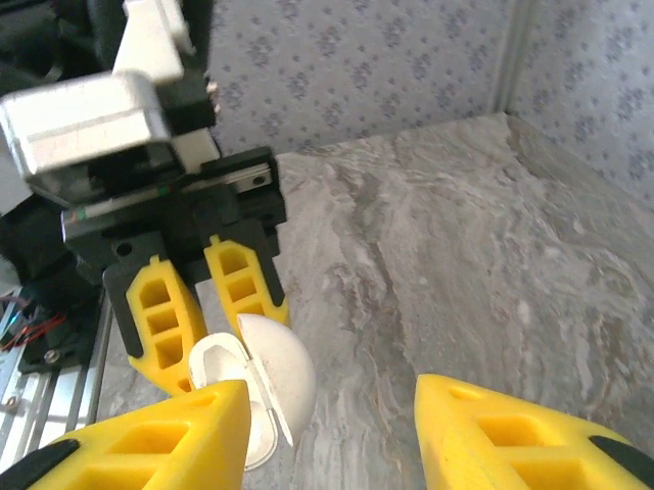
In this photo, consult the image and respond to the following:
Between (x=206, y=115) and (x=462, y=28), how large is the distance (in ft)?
2.400

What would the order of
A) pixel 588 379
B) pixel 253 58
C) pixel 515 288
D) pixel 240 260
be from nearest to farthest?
pixel 240 260, pixel 588 379, pixel 515 288, pixel 253 58

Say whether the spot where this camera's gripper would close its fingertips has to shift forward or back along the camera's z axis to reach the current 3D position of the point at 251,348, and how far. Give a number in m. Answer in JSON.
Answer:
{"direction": "forward", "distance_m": 0.040}

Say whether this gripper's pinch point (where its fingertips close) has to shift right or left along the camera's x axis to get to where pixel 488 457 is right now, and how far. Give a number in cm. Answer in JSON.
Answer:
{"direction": "right", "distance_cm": 2.3}

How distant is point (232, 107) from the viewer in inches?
27.53

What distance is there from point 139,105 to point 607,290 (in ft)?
1.662

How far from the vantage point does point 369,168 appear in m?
0.664

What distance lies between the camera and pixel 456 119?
30.55 inches

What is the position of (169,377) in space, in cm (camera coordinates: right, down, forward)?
(-6.0, 5.0, 15.0)

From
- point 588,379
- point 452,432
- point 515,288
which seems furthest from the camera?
point 515,288

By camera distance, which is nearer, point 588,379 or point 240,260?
point 240,260

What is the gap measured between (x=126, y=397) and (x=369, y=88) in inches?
24.72

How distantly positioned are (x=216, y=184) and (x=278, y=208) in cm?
3.8

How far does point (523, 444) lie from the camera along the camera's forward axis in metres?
0.072

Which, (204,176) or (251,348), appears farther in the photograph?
(204,176)

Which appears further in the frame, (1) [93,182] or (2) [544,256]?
(2) [544,256]

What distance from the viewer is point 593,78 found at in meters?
0.616

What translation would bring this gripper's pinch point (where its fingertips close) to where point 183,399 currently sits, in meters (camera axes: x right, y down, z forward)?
(-0.030, -0.005, -0.014)

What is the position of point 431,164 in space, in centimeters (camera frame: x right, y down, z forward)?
(17.2, -13.4, 66.2)

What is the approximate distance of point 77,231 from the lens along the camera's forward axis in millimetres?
160

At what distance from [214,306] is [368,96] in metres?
0.497

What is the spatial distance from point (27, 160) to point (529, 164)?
0.682 m

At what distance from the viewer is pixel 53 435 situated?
0.368 meters

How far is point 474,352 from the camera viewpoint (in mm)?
401

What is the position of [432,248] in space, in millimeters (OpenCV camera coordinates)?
(135, 4, 516)

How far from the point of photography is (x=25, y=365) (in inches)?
16.31

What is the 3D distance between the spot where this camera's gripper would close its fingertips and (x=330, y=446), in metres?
0.287
